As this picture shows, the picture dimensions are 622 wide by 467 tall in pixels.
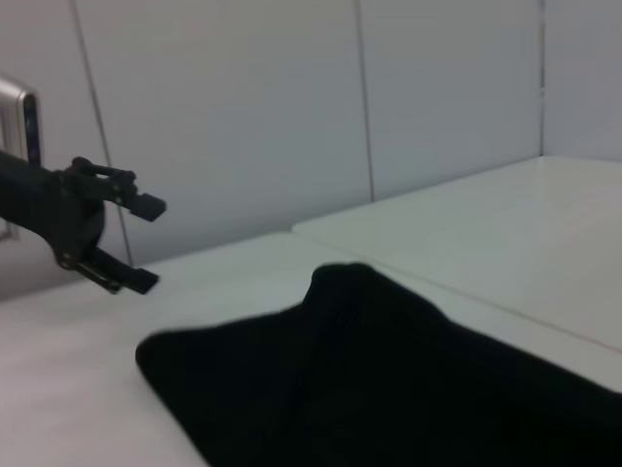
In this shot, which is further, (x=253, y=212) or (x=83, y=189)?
(x=253, y=212)

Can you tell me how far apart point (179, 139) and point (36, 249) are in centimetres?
23.0

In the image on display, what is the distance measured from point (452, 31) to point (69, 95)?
2.003ft

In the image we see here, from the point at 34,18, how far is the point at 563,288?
25.88 inches

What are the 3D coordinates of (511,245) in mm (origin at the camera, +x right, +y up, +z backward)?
(236, -14, -703)

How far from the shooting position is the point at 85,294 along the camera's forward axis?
27.72 inches

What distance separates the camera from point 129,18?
0.760m

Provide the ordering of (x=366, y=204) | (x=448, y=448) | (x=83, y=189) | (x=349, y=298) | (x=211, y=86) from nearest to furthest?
(x=448, y=448), (x=83, y=189), (x=349, y=298), (x=211, y=86), (x=366, y=204)

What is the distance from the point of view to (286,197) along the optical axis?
91.5 centimetres

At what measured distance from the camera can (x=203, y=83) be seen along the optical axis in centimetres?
81.9

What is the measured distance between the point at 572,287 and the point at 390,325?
185 mm

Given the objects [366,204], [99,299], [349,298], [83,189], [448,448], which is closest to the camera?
[448,448]

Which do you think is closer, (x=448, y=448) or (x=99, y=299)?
(x=448, y=448)

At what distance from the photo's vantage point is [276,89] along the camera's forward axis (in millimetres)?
869

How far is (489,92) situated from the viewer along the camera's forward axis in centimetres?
106.1

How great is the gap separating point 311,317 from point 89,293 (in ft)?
0.989

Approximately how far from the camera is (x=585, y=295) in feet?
1.804

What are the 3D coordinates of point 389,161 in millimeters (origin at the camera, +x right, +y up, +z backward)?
(131, 120, -992)

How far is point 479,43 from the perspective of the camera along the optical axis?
1027 millimetres

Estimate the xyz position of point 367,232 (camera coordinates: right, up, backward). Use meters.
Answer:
(0.078, 0.001, -0.822)

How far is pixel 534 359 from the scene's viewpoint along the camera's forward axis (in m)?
0.446

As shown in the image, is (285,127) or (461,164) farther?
(461,164)

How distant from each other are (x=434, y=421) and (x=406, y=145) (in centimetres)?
67.9
